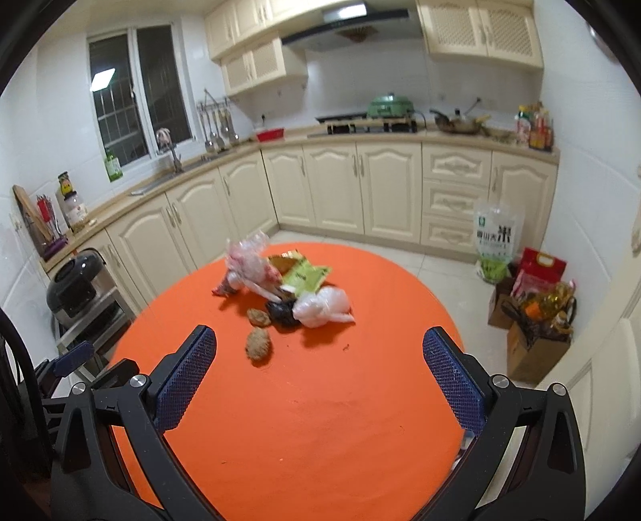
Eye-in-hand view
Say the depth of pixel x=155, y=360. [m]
0.309 m
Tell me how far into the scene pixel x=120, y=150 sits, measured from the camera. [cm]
136.8 cm
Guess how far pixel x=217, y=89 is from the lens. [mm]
1860 mm
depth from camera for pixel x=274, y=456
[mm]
191 mm
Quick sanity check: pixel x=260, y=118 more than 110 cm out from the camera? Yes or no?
Yes
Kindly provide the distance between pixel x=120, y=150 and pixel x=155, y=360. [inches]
77.6 in
